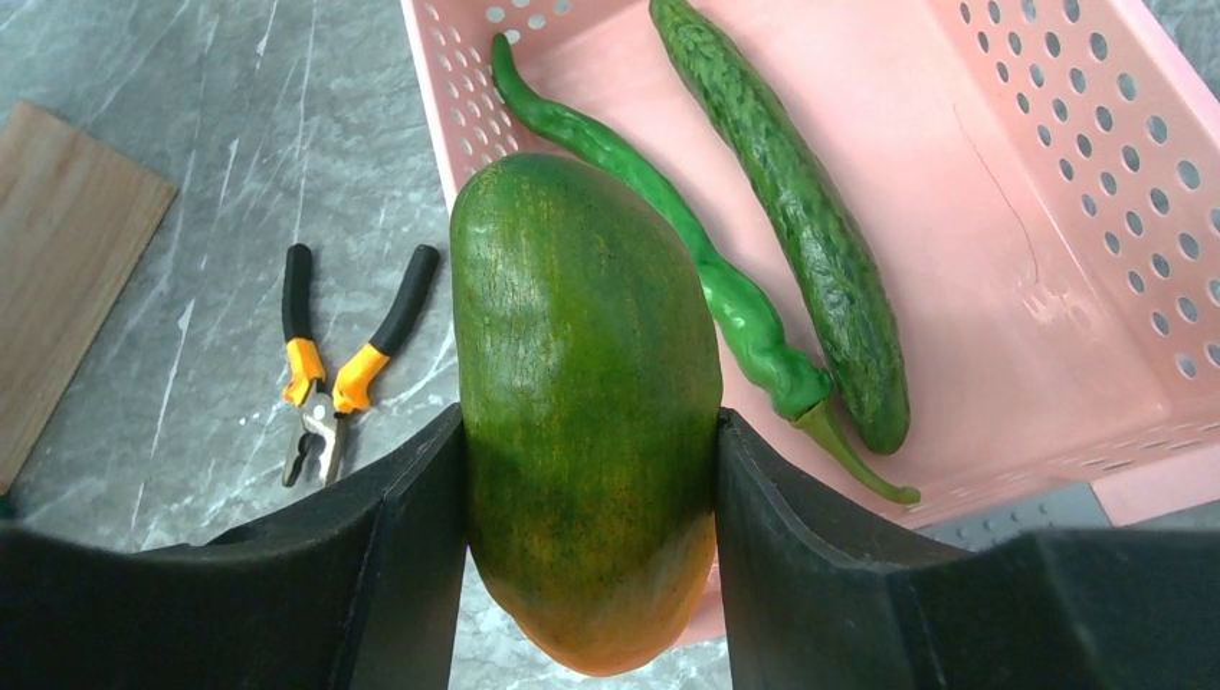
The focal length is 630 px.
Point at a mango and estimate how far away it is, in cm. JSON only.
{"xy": [583, 403], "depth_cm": 11.4}
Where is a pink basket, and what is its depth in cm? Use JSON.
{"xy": [1036, 316], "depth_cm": 22.5}
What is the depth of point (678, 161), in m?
0.289
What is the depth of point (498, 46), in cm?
30.8
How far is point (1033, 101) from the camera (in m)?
0.217
